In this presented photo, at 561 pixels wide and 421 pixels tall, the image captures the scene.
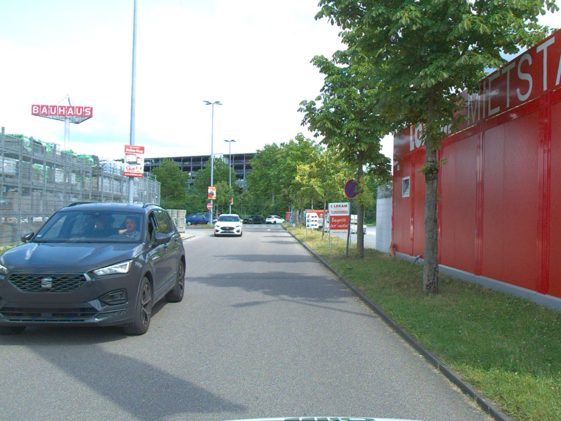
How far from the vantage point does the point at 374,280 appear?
467 inches

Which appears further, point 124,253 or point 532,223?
point 532,223

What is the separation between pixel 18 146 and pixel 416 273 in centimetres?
1752

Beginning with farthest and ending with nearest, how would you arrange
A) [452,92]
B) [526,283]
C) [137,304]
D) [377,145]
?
[377,145], [452,92], [526,283], [137,304]

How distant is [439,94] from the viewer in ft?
32.3

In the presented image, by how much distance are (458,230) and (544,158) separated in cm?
376

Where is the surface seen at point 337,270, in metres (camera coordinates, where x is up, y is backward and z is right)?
(-1.49, -14.70, 1.48)

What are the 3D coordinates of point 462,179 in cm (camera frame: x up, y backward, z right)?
(59, -1133, 368)

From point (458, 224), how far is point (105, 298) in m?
7.40

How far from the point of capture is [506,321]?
692 cm

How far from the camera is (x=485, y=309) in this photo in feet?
25.0

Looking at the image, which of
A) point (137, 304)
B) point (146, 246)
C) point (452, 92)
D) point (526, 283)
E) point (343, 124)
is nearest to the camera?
point (137, 304)

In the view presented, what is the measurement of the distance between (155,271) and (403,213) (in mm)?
9934

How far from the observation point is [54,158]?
26689 mm

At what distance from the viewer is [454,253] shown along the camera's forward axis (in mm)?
11756

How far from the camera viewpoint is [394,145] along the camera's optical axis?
689 inches

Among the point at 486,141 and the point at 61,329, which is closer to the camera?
the point at 61,329

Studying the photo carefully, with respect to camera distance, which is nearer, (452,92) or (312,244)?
(452,92)

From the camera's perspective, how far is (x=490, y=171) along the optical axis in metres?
9.90

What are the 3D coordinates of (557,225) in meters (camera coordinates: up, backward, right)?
(-0.19, -7.56, 3.76)

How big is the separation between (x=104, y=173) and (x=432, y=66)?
29345 millimetres

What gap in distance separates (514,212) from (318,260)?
33.3 ft

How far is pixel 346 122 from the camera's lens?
16285 mm
